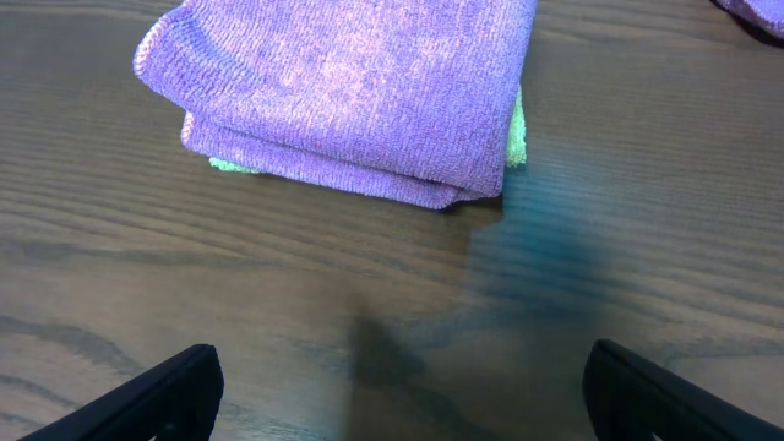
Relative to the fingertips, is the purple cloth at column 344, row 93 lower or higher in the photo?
In the photo, the purple cloth at column 344, row 93 appears higher than the fingertips.

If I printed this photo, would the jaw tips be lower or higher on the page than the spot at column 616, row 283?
The jaw tips are lower in the photo.

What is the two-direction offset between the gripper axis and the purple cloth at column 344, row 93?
The gripper should go 0.018m left and 0.049m up.

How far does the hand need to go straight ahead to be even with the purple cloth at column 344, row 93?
Around 0.085m to go.

